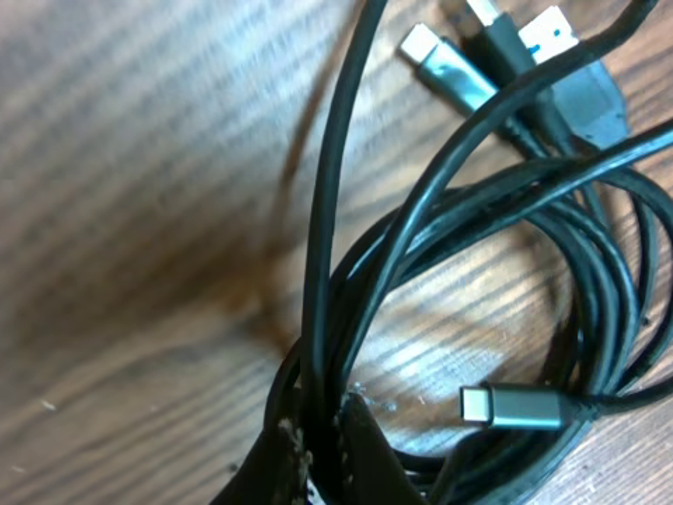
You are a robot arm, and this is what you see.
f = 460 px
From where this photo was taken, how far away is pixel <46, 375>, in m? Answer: 0.117 m, roughly.
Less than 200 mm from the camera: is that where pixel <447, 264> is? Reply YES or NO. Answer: YES
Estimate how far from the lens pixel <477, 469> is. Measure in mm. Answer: Pixel <477, 469> sits about 136 mm away.
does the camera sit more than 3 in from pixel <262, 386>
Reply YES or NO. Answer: YES
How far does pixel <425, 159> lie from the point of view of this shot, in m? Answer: Around 0.128 m.
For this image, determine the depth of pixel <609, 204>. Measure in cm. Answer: 14.3 cm.
